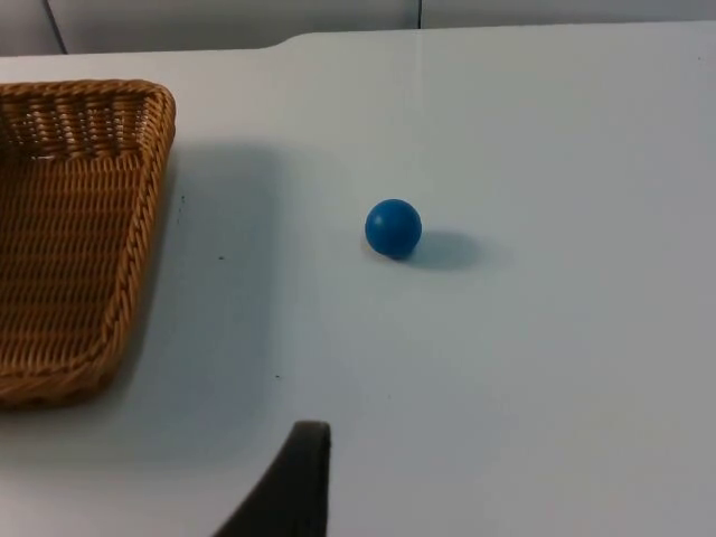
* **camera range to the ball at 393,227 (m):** 0.49
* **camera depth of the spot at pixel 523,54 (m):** 0.70
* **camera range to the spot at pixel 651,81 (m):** 0.66
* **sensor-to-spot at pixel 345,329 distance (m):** 0.48
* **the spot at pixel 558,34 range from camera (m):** 0.72
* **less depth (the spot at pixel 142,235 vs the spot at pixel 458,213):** spot at pixel 142,235
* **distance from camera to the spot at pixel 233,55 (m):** 0.71
